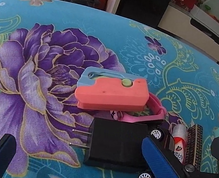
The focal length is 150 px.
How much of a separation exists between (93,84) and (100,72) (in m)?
0.022

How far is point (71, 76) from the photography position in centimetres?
17.0

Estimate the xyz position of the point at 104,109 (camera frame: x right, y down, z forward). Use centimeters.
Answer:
(-0.5, 1.9, 14.0)

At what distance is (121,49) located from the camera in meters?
0.229

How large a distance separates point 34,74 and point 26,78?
0.035 feet

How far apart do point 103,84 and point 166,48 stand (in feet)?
0.631

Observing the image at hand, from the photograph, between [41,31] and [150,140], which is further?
[41,31]

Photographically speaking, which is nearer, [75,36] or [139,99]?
[139,99]

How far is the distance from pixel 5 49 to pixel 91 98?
130 millimetres

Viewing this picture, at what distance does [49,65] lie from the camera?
6.60 inches

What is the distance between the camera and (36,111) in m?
0.129

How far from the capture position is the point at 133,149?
4.53 inches

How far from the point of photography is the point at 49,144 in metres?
0.118

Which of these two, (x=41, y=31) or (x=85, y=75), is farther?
(x=41, y=31)

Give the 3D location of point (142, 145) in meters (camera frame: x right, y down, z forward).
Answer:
(0.027, 0.044, 0.112)

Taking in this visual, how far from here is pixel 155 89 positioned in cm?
20.4

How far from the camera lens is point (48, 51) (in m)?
0.178

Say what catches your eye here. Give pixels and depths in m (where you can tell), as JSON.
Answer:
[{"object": "flowered blanket", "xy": [6, 70], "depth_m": 0.139}, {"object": "pink band", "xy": [154, 111]}, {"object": "coral box", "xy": [111, 94], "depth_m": 0.136}, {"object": "black charger", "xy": [116, 146], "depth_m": 0.113}]
